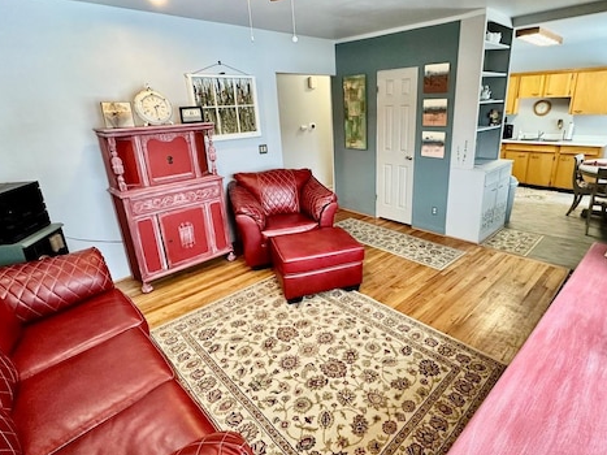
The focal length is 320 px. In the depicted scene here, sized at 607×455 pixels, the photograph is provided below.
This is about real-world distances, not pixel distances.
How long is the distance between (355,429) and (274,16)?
350cm

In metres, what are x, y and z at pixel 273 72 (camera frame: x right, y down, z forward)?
(-0.33, -1.90, 3.92)

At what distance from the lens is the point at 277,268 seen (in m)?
2.91

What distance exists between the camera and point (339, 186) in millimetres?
5201

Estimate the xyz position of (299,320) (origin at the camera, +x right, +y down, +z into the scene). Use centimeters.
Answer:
(-1, 71, 255)

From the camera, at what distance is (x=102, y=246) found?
128 inches

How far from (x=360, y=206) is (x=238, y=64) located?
256 cm

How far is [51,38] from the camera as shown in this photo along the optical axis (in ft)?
8.95

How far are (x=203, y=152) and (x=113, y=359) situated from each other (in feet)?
7.45

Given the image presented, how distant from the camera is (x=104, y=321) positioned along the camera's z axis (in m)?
1.84

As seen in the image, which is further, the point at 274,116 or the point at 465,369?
the point at 274,116

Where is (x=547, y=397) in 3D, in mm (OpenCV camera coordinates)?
(641, 441, 795)

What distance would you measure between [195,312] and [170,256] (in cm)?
70

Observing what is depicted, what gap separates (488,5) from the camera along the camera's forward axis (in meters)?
2.79

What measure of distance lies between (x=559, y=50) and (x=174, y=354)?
7220mm

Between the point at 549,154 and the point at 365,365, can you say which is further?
the point at 549,154

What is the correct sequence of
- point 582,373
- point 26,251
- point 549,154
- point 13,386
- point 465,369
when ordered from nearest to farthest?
point 582,373, point 13,386, point 465,369, point 26,251, point 549,154

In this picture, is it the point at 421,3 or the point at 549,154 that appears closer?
the point at 421,3

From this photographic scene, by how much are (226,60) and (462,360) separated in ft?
11.9

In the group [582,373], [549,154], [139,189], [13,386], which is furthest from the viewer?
[549,154]

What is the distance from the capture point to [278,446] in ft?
5.47

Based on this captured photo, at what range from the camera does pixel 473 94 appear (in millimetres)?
3204

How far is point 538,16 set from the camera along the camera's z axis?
9.91 feet
